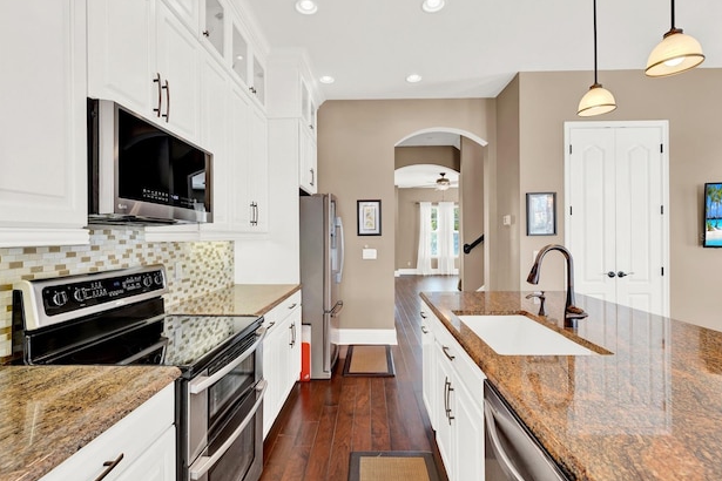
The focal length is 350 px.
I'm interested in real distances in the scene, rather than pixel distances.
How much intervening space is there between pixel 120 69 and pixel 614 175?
13.3 feet

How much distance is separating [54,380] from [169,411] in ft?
1.06

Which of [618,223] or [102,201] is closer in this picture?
[102,201]

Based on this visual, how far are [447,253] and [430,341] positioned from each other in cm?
970

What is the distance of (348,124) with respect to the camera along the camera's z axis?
4.24 metres

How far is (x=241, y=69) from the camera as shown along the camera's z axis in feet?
8.35

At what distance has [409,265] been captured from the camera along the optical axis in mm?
11688

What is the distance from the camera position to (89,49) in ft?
3.73

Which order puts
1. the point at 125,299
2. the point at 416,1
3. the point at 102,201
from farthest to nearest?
the point at 416,1 → the point at 125,299 → the point at 102,201

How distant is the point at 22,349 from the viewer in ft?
3.92

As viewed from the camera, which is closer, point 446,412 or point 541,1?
point 446,412

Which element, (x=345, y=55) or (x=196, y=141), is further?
(x=345, y=55)

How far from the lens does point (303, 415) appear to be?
2579 millimetres

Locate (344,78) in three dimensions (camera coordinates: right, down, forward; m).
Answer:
(-0.17, -1.70, 3.63)

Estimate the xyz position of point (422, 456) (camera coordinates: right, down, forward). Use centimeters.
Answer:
(36, 128, 207)

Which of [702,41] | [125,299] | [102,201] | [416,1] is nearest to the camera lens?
[102,201]

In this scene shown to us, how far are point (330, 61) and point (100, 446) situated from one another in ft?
10.9

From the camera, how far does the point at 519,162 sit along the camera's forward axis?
352 cm

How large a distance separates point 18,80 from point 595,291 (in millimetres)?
4211

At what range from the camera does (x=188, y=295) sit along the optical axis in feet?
7.52

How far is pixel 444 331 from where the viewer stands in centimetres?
176

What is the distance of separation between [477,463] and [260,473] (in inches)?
48.3

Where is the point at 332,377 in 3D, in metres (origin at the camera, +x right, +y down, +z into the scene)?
(-0.26, 1.28, 3.27)
